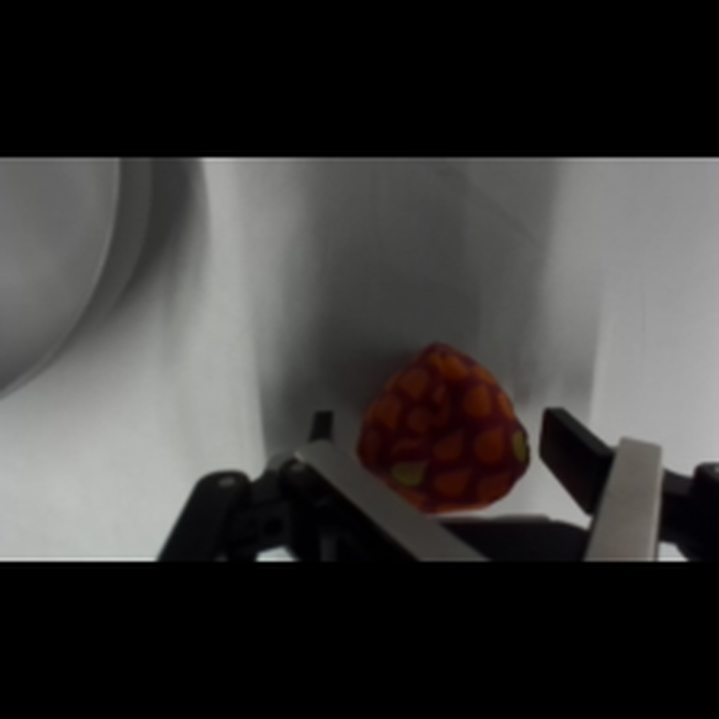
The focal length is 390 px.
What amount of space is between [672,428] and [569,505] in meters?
0.062

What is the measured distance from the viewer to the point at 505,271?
0.168m

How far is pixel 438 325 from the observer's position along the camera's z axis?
0.569ft

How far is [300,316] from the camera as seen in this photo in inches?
6.70

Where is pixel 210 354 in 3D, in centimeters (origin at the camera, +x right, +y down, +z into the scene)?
(-6.7, -0.4, 17.3)

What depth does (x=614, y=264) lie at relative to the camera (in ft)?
0.555

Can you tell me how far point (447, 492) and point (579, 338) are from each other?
0.100 m

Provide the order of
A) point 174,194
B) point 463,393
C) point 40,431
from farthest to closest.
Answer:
point 40,431, point 174,194, point 463,393

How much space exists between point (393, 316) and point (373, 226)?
0.039 meters

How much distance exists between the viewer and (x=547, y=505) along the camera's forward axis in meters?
0.199

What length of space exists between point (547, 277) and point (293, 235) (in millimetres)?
111

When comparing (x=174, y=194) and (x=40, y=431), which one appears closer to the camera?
(x=174, y=194)

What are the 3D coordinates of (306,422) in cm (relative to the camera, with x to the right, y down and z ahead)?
(-2.6, 2.7, 18.3)

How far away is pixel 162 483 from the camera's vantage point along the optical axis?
18.8cm

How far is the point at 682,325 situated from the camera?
17.7cm

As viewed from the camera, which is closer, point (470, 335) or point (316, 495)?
point (316, 495)

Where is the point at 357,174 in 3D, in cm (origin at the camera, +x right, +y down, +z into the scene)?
(-0.1, -7.7, 15.6)

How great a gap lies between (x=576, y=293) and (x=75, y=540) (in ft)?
0.879

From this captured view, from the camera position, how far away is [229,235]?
0.161 meters

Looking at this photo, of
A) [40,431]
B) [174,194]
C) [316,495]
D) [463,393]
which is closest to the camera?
[316,495]

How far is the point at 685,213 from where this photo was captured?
0.164m

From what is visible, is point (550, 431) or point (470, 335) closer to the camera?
point (550, 431)

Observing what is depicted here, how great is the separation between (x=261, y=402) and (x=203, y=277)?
0.198 ft
